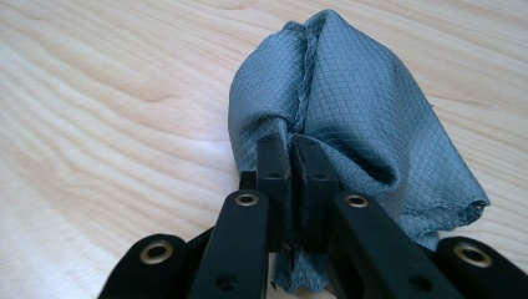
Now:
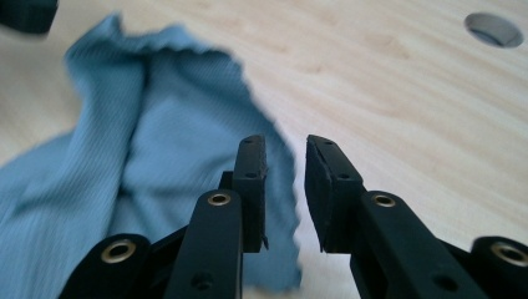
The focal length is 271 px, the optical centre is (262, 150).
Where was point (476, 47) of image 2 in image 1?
out of view
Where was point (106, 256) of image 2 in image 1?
on the gripper
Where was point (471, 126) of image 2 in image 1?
[391, 39]
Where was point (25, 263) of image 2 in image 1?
out of view
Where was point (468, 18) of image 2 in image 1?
out of view
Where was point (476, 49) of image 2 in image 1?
out of view
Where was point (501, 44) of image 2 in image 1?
out of view
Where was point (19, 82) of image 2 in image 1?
out of view
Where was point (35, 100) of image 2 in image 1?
out of view
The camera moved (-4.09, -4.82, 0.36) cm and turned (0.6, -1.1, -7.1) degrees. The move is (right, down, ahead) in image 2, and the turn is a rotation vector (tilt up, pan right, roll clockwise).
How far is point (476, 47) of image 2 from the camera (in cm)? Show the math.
Same point in image 1: out of view, so can't triangulate
Depth ≈ 22.8 cm
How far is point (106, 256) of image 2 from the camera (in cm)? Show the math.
Same point in image 1: it moves with the camera, so can't triangulate
Depth ≈ 5.7 cm
